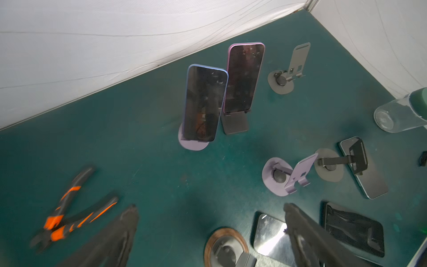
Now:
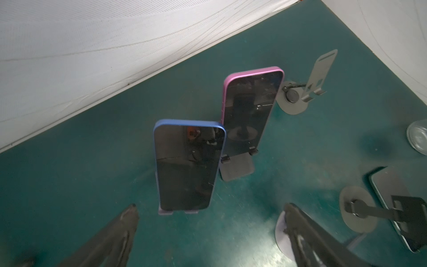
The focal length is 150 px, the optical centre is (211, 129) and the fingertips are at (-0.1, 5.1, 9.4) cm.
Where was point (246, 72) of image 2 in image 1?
[241, 43]
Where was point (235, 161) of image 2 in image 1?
[234, 119]
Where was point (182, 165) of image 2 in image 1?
[200, 97]
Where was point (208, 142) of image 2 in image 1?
[217, 81]
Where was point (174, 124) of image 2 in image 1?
[200, 66]
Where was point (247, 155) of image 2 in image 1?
[243, 114]
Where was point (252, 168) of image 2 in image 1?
[247, 127]
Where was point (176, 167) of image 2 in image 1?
[195, 99]
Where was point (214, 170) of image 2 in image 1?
[218, 110]
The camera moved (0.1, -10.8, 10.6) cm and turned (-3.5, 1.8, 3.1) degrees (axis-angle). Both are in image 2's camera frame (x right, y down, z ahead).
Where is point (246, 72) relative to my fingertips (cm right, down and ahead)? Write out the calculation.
Same point in image 1: (241, 43)
Lens distortion: small, but non-square pixels can throw off triangulation
Depth by eye: about 15.7 cm
Right of the camera: about 3.7 cm
Down from the camera: about -5.6 cm
Offset = (right, down, depth) - fingertips = (3.7, -5.6, 15.7) - (-0.1, 5.1, 9.4) = (3.8, -10.7, 6.3) cm
Between the fingers? no
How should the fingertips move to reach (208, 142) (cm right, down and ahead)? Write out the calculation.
Same point in image 1: (217, 81)
Lens distortion: small, but non-square pixels can throw off triangulation
Depth by eye: about 15.5 cm
Right of the camera: about -0.4 cm
Down from the camera: about 1.2 cm
Offset = (right, down, depth) - fingertips = (-0.4, 1.2, 15.5) - (-0.1, 5.1, 9.4) = (-0.3, -3.9, 6.1) cm
Between the fingers? no
